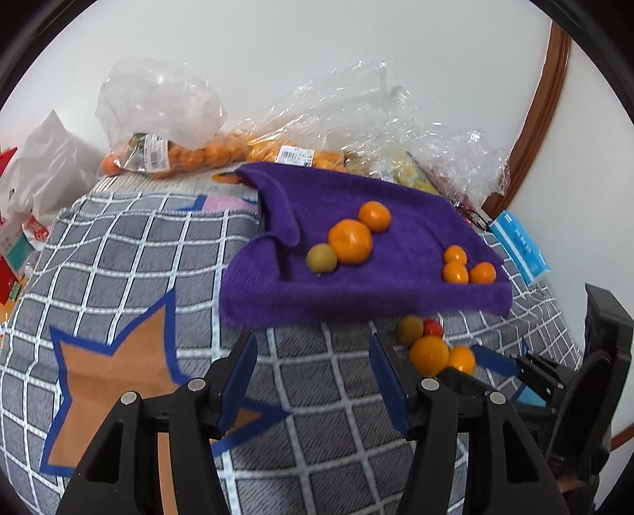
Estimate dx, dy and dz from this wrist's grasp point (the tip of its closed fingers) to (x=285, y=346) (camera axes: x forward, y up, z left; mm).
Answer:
(39, -17, 20)

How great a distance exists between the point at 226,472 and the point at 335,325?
0.135m

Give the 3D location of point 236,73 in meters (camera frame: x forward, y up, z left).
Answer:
(0.289, 0.339, 0.128)

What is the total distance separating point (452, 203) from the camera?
406 mm

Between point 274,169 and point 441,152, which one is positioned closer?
point 274,169

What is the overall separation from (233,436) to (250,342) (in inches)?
2.57

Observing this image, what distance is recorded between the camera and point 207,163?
1.029 ft

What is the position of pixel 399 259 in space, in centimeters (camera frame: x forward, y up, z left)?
(27.1, 1.8, -10.1)

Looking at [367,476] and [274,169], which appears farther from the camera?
[274,169]

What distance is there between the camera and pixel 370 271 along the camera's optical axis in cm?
24.4

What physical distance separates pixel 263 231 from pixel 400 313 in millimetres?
141

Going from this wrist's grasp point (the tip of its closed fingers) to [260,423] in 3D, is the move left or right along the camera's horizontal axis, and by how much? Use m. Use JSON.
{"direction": "left", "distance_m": 0.031}

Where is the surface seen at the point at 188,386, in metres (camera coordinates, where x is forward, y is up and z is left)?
(0.070, -0.038, 0.043)

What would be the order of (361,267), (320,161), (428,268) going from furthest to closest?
(320,161) → (428,268) → (361,267)

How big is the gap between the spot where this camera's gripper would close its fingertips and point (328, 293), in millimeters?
47

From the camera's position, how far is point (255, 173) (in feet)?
0.788

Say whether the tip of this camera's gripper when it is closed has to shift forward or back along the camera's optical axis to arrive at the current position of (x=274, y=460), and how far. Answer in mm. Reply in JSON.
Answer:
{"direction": "back", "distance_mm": 21}

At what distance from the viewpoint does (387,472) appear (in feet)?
0.374

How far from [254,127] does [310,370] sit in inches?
14.42

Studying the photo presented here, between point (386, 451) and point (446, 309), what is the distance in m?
0.158

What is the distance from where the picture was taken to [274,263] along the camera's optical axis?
0.172 m

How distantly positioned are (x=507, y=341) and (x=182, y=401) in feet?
1.060

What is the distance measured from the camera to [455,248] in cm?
27.9

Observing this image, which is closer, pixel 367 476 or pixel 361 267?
pixel 367 476

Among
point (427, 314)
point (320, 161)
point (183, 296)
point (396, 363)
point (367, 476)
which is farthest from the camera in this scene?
point (320, 161)

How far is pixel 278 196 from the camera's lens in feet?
0.753

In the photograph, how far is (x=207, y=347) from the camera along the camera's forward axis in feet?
0.466
